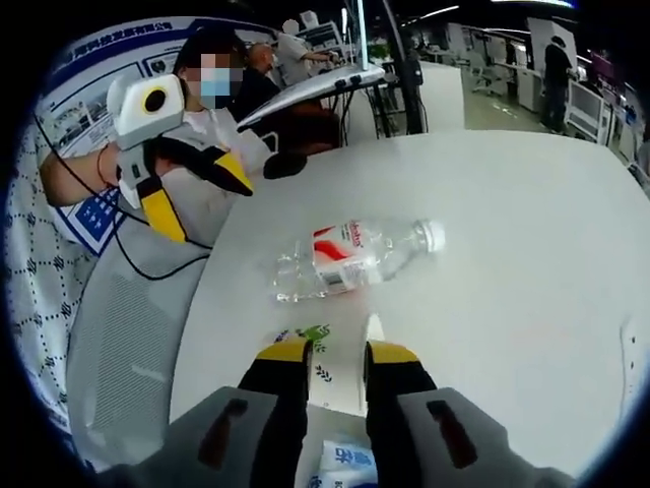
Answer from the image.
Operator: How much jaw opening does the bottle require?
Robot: 5.6 cm
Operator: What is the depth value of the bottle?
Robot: 16.7 cm
